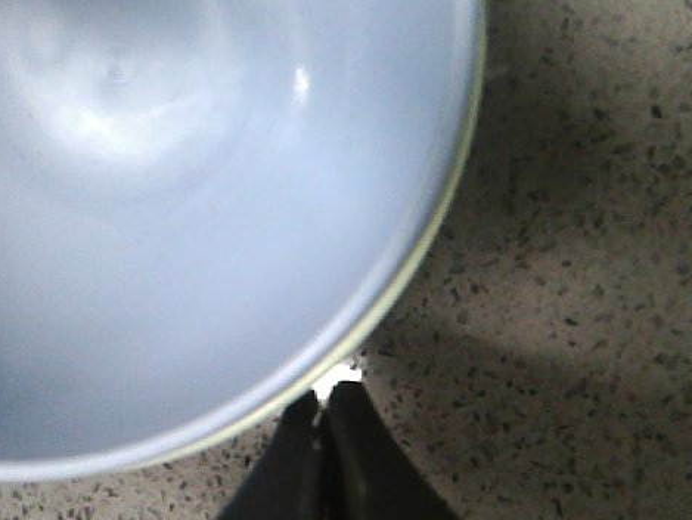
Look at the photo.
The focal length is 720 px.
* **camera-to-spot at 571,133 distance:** 15.7 centimetres
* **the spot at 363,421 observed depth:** 9.9 centimetres
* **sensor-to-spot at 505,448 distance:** 15.6 centimetres
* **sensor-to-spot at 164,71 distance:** 15.4 centimetres
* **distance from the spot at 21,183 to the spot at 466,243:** 9.6 centimetres
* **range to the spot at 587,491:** 15.4 centimetres
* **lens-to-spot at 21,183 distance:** 15.3 centimetres
